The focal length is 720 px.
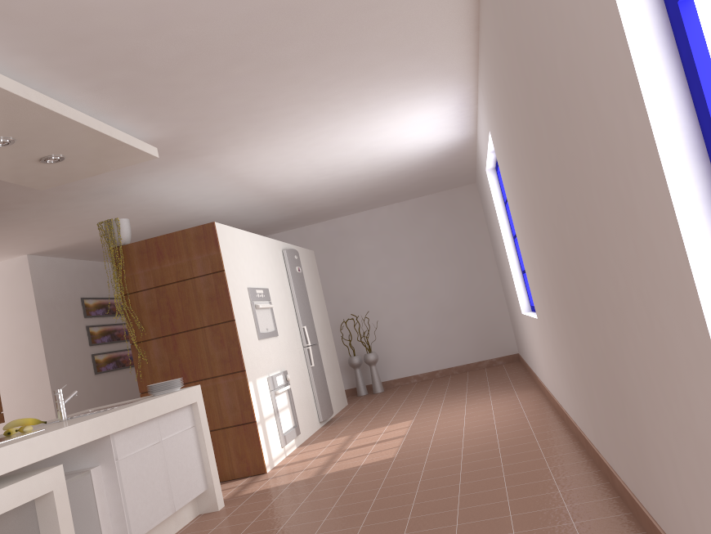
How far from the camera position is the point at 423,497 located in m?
3.84

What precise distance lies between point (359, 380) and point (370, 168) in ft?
11.6

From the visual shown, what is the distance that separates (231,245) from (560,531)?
3.84 meters

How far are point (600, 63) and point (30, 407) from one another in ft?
24.9

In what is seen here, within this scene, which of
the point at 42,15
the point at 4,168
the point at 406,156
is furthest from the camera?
the point at 406,156

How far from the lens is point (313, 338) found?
787 cm

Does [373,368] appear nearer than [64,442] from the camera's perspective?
No

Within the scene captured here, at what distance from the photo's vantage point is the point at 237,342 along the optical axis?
18.6 ft

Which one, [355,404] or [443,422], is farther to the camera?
[355,404]

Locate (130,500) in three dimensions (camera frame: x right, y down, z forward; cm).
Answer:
(-114, 118, 366)

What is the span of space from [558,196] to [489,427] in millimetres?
3007

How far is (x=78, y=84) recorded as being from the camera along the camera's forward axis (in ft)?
12.3

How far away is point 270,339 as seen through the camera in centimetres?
650

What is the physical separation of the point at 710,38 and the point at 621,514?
2101 millimetres

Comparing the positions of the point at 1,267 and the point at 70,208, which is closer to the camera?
the point at 70,208

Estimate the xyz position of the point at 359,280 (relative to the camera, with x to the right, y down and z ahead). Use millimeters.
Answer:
(50, 196, 10303)

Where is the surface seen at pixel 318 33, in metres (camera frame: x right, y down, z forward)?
(-0.20, -1.24, 3.81)

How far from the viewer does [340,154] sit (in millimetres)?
6630

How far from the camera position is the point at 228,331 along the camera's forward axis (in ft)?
18.6

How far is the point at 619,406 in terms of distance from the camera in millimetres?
2630

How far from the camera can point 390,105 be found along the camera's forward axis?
5446 millimetres

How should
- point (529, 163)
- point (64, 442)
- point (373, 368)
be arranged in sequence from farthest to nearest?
1. point (373, 368)
2. point (529, 163)
3. point (64, 442)

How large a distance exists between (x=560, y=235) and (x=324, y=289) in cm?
744
